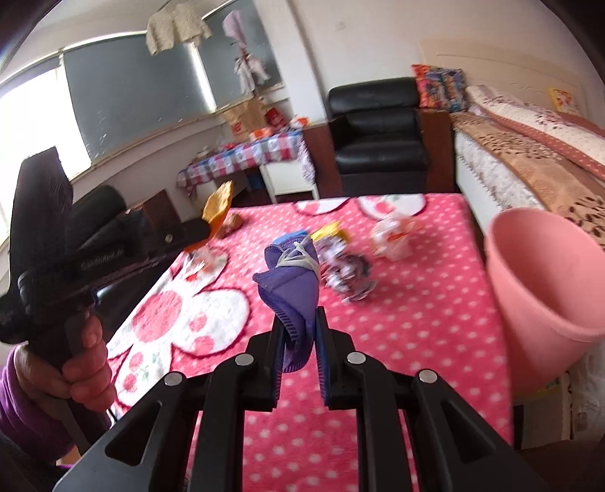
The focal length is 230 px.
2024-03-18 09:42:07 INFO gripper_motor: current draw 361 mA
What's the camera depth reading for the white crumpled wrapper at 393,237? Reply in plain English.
Somewhere near 0.246 m.
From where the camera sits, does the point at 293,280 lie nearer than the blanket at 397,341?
yes
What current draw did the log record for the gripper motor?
The log recorded a current draw of 361 mA.
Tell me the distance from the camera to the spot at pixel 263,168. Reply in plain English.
Close to 1.631 m.
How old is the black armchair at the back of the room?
The photo can't tell us how old the armchair is.
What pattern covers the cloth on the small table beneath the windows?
It has a checked, plaid-like pattern.
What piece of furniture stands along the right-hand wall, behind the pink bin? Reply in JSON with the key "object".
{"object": "bed"}
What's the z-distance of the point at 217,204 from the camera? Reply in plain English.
Roughly 0.184 m.
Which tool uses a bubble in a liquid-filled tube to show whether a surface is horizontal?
A spirit level uses a bubble in a liquid-filled tube to do that.
